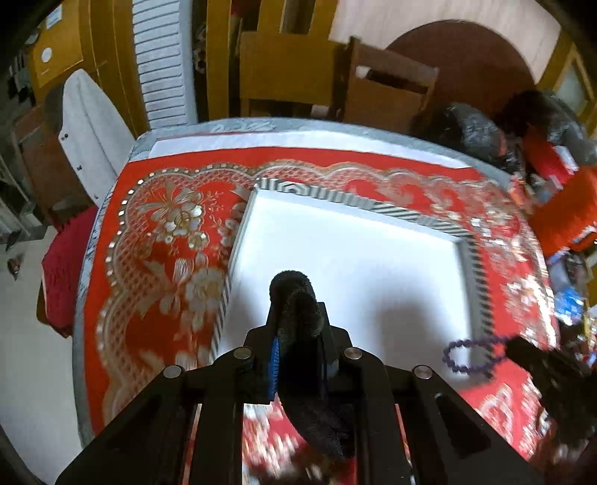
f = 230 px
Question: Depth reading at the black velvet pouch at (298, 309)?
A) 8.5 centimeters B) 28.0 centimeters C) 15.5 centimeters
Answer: A

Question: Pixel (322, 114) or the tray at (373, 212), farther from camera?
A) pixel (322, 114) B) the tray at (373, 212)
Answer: A

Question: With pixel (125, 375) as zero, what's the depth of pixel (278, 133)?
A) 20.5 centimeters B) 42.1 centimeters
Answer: A

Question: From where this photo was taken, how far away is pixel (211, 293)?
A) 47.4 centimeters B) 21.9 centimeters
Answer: B

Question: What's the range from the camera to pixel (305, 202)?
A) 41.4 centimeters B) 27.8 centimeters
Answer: B

